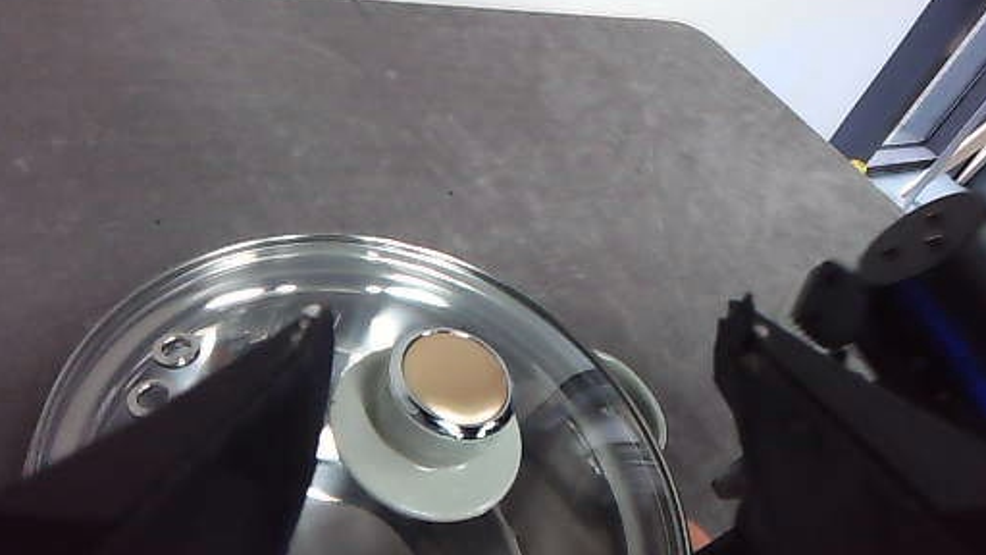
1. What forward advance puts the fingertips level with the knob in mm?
133 millimetres.
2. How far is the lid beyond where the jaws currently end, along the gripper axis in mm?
204 millimetres.
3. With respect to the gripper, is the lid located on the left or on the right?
Left.
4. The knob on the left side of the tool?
Yes.
